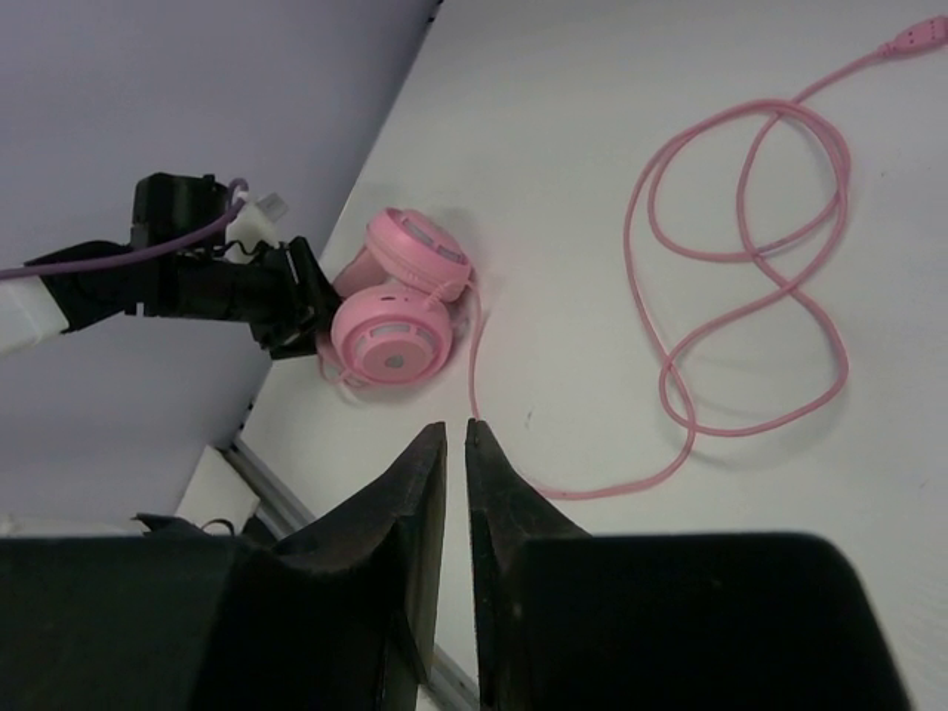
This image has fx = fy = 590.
> Where is the ear cup at 390,329 left-right relative to the gripper fingers, and how far?
[a] 0.064 meters to the left
[b] 0.064 meters to the right
[a]
> Determine if the end effector, advanced 0.15 meters along its pointing direction, would still be short of the ear cup at 390,329.
[a] Yes
[b] No
[a]
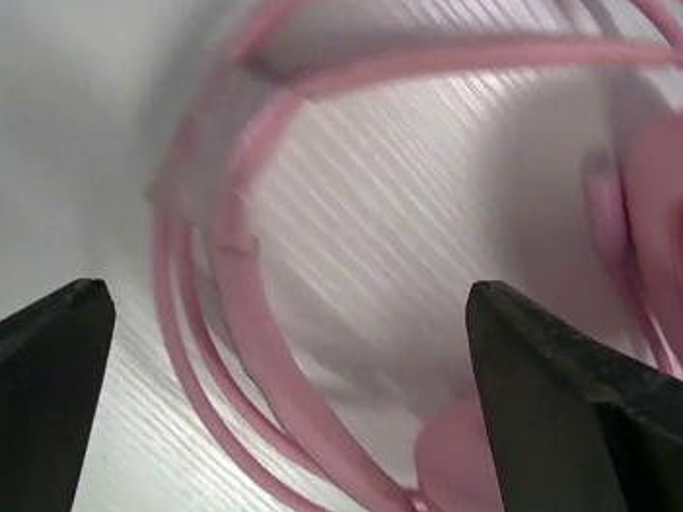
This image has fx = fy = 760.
> Where is the pink headband at 259,86 left-right relative to the gripper fingers, and how far? (in metres)
0.010 meters to the left
> Determine if the end effector, advanced 0.2 meters along its pointing direction, would still be short of the pink headband at 259,86.
[a] Yes
[b] No
[b]
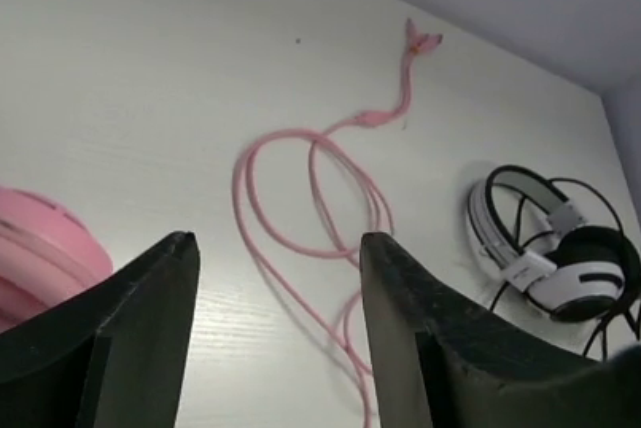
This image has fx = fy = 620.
> Where is the ear cup at 11,255 left-right relative to the gripper fingers, and how far?
[a] 0.133 meters to the left
[b] 0.133 meters to the right
[a]
> Determine if the end effector, advanced 0.2 meters along its pointing direction, would still be short of the ear cup at 11,255.
[a] No
[b] Yes
[a]
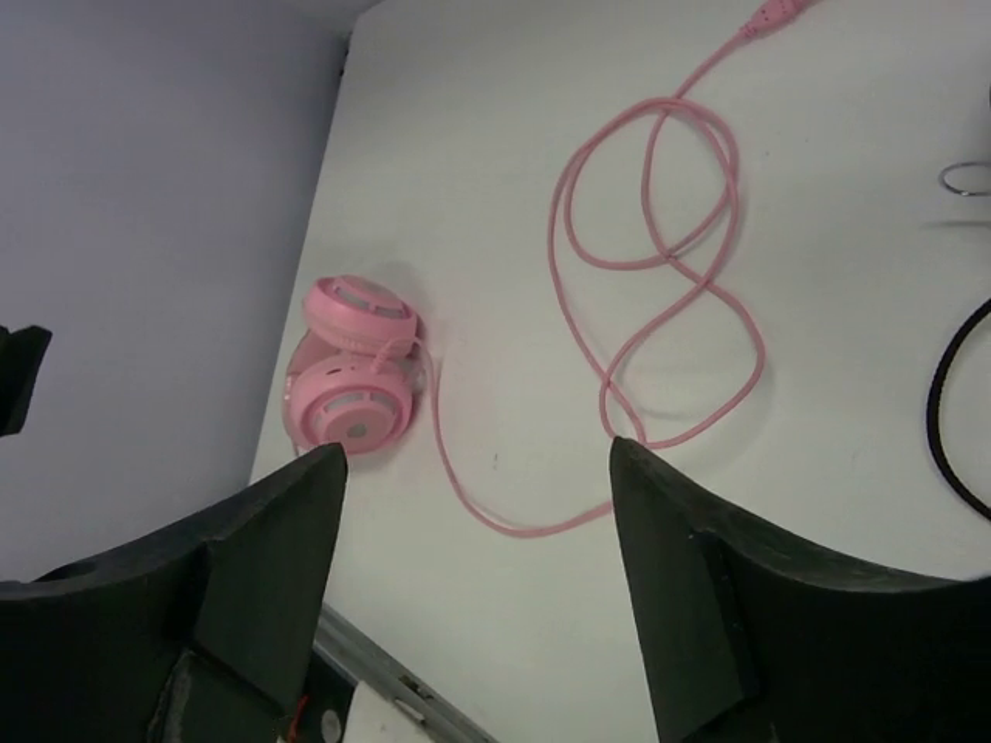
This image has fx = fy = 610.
> Where is the ear cup at 349,310 left-right relative to the gripper fingers, and how far?
[a] 0.115 meters to the left
[b] 0.115 meters to the right
[a]
> Determine if the end effector, advanced 0.13 meters along its pointing direction, would still be short of the ear cup at 349,310.
[a] Yes
[b] No
[a]
